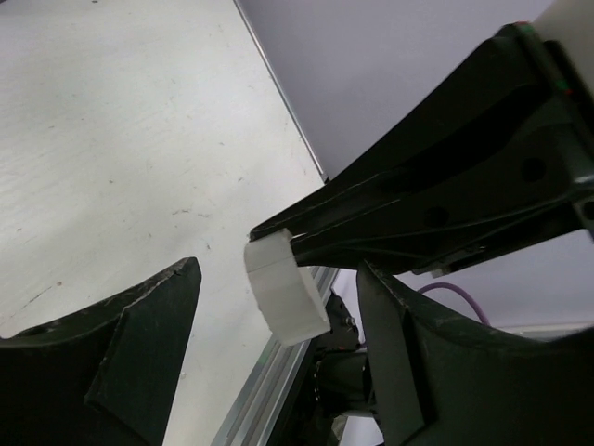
distance camera to the spot at pixel column 269, row 214 (cm): 37.7
viewer distance to the spot at pixel column 428, row 67 (cm): 43.8
the spot at pixel column 74, row 284 depth from viewpoint (cm): 20.7
the spot at pixel column 471, row 85 depth value (cm): 11.5
distance from camera to the spot at pixel column 382, row 81 (cm): 46.5
